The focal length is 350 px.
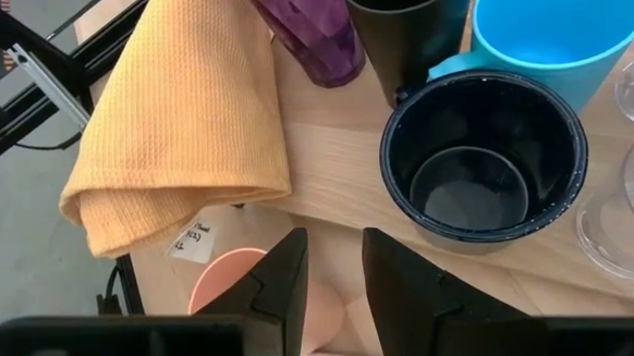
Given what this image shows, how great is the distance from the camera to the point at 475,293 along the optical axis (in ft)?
0.221

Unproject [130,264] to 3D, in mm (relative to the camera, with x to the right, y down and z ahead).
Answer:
(-224, 103, 410)

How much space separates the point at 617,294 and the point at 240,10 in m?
0.348

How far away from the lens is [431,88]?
0.705ft

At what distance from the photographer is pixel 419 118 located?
0.232m

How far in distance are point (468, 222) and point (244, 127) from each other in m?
0.187

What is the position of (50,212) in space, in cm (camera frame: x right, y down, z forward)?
(-128.8, 16.8, 164.1)

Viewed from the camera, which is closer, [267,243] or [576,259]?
[576,259]

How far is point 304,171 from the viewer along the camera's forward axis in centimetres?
32.7

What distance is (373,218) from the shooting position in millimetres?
294

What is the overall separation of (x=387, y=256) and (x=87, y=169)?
0.213 meters

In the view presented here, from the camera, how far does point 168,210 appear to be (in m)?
0.250

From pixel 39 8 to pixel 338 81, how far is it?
287.9cm

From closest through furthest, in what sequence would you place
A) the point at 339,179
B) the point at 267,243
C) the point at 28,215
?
the point at 339,179, the point at 267,243, the point at 28,215

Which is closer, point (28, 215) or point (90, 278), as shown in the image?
point (90, 278)

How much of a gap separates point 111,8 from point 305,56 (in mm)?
498

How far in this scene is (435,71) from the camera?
233mm

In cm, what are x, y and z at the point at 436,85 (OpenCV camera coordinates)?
(7.2, -5.6, 21.4)

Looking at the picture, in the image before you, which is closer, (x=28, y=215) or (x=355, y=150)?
(x=355, y=150)

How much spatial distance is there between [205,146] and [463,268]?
231 mm

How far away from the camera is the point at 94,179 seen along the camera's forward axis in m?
0.217

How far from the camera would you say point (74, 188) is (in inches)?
8.52

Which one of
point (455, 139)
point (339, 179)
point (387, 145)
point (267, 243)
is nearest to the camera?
point (387, 145)
